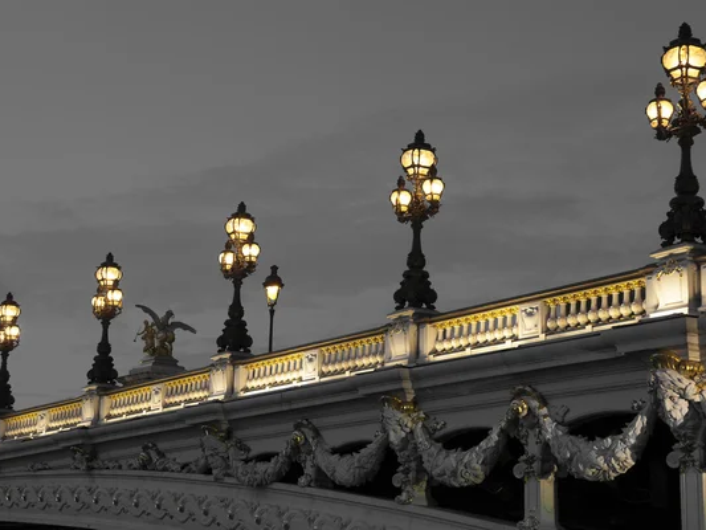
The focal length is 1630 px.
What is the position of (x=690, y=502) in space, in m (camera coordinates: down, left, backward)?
(3.23, -4.58, -22.10)

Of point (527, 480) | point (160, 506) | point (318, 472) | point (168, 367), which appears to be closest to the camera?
point (527, 480)

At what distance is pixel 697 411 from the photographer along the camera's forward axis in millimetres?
21994

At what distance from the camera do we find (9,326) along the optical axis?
159 ft

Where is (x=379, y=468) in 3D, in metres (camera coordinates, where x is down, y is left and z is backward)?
(3.72, -0.48, -29.83)

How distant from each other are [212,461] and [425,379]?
29.6 ft

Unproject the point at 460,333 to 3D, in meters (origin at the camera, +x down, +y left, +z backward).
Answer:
(1.14, -1.79, -27.26)

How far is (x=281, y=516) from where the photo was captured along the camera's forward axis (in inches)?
1292

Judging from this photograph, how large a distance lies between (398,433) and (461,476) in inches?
71.1

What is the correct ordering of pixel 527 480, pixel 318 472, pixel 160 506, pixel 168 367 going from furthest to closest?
1. pixel 168 367
2. pixel 160 506
3. pixel 318 472
4. pixel 527 480

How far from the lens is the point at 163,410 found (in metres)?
37.2

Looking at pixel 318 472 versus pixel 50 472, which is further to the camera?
pixel 50 472

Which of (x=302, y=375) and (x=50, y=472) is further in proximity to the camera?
(x=50, y=472)

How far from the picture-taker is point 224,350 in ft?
115

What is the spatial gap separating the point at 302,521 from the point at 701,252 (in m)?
12.3

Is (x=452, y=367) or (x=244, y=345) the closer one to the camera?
(x=452, y=367)

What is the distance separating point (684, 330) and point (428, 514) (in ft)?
24.7

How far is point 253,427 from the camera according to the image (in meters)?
33.8

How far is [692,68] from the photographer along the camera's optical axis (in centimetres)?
2320

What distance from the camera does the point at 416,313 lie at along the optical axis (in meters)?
28.2

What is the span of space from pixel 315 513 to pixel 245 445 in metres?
3.24

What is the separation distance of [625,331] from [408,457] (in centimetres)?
670

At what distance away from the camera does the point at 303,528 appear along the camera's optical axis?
105 ft
